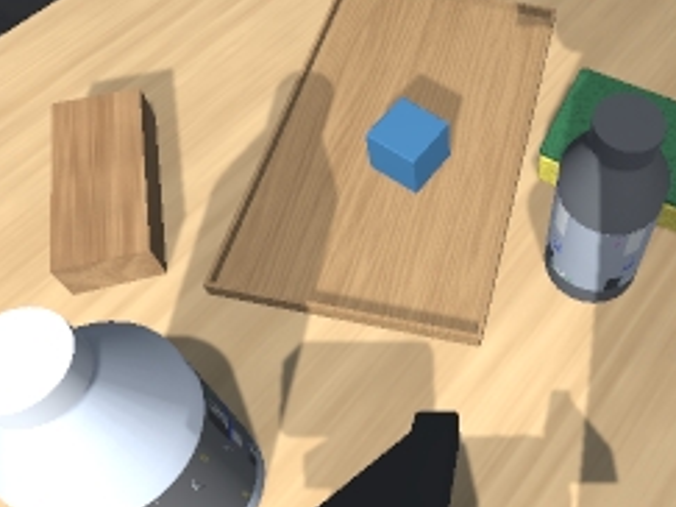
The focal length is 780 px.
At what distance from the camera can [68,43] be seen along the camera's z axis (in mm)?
517

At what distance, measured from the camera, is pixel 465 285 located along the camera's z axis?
39.9 cm

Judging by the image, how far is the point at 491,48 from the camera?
1.541 ft

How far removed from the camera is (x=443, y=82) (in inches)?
18.20

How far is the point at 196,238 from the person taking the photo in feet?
1.441

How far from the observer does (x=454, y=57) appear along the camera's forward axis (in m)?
0.470

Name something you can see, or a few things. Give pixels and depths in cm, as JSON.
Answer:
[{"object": "block", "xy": [104, 193], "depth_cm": 42.8}, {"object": "cube", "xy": [407, 143], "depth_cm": 40.7}, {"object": "tray", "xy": [354, 213], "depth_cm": 42.9}, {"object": "bottle", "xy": [607, 199], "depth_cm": 30.8}]
